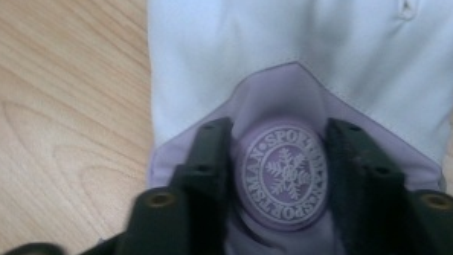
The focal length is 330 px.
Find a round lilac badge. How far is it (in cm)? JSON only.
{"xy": [282, 180], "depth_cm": 8.8}
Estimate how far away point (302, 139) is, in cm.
9.0
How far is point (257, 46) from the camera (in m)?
0.094
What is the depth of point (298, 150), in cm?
9.0
